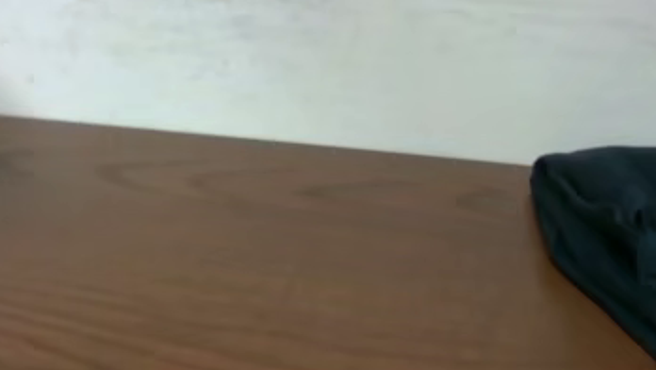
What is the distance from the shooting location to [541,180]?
0.516 m

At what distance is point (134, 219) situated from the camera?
0.505m

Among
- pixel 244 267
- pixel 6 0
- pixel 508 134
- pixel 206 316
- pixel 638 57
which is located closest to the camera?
pixel 206 316

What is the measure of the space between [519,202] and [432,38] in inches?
6.73

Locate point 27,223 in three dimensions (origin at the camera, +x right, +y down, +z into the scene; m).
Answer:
(-0.232, 0.031, 0.500)

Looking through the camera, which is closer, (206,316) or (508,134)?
(206,316)

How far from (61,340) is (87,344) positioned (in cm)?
1.6

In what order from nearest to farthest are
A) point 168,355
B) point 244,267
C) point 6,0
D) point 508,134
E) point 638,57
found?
point 168,355 → point 244,267 → point 638,57 → point 508,134 → point 6,0

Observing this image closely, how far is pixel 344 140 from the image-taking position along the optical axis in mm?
633

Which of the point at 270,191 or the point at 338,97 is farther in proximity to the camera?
the point at 338,97

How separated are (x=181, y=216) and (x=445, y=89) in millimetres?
269

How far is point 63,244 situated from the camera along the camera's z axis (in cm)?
47.3

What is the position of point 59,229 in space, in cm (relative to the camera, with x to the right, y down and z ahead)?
(-20.6, 3.5, 49.3)

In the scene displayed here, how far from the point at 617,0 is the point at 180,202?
413 mm

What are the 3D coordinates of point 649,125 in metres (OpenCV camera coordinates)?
(0.302, -0.056, 0.551)

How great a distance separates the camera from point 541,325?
1.243 ft

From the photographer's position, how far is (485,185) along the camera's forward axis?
1.828 feet

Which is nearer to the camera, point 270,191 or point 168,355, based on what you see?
point 168,355

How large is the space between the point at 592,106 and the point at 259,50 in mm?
323

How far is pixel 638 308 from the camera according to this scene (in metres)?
0.355

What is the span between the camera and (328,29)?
23.19 inches

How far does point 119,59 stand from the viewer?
654 mm

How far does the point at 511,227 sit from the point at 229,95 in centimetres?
31.8
